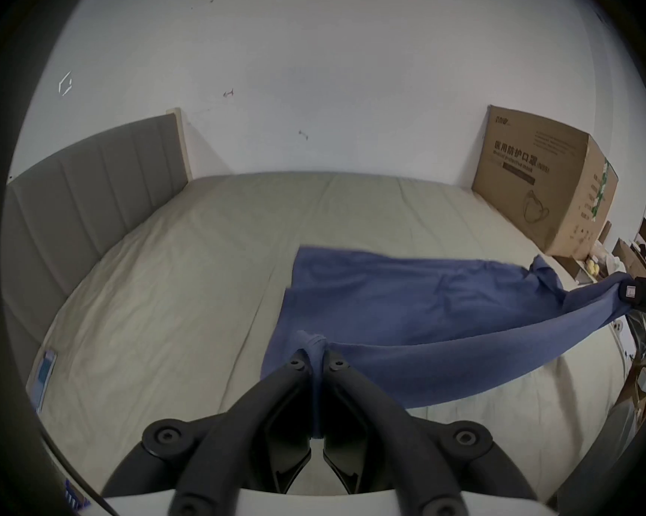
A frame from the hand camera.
What's the range from the camera to the surface at (259, 222)? Use metres. Just the number.
Answer:
0.530
Looking at this photo, what's the depth of the surface at (142, 158)? Use metres. Just the number.
Answer:
0.526
What's the distance from my viewpoint to the surface at (148, 309)? Use metres. Just the number.
Answer:
0.290
what is distance between the surface at (142, 158) and the surface at (148, 309)
Use metres. Just the number.
Answer:
0.616
From where this photo was taken, how far away is the surface at (325, 310)? Use metres. Just the number.
Answer:
0.317
Tell me how far into the scene the surface at (436, 281) sits, measured from the camera. Use metres. Just the number.
Answer:
0.364
What's the z-distance of the surface at (369, 174) from the camera? Use metres. Just the number.
Answer:
0.912
camera to the surface at (370, 287) distance pls
Use metres. Just the number.
Answer:
0.355
